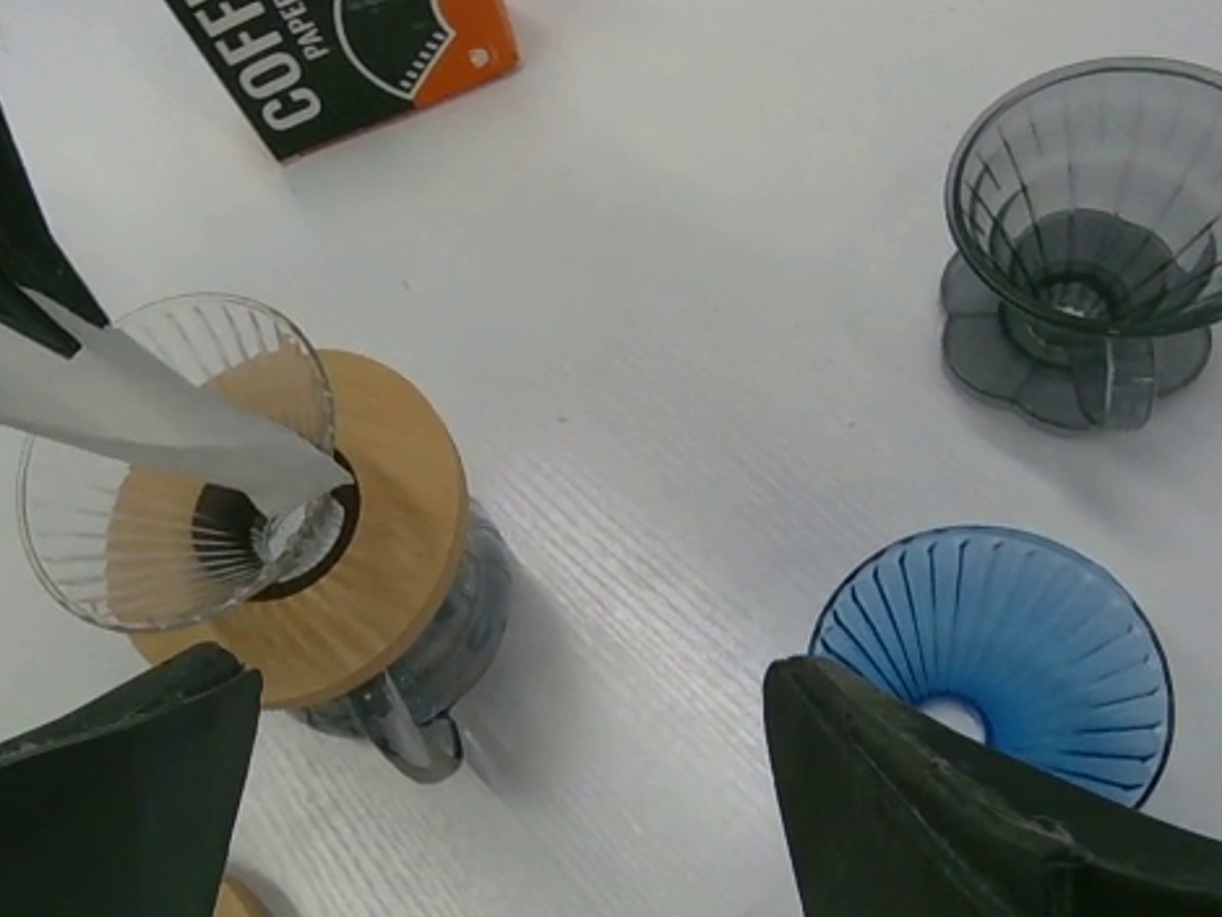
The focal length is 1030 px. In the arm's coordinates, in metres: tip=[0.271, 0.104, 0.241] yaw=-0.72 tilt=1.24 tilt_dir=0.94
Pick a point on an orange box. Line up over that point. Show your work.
Orange box: at (337, 27)
Spot straight below the gripper: (673, 822)
Offset right in the image ≈ -0.129 m
Offset up in the image ≈ 0.341 m
Image right, in the arm's axes = (cos(yaw), sin(yaw)) = (cos(-0.72), sin(-0.72)) = (0.752, -0.659)
Image up, in the arm's axes = (-sin(yaw), cos(yaw)) = (0.659, 0.752)
Move = offset right × image right + offset up × image up = -0.129 × (0.752, -0.659) + 0.341 × (0.659, 0.752) = (0.128, 0.341) m
New position = tip + move = (0.271, 0.104) + (0.128, 0.341) = (0.399, 0.445) m
Distance to move = √(0.128² + 0.341²) = 0.364 m
Lined up before moving (within 0.02 m)? 0.364 ≥ 0.02, so no
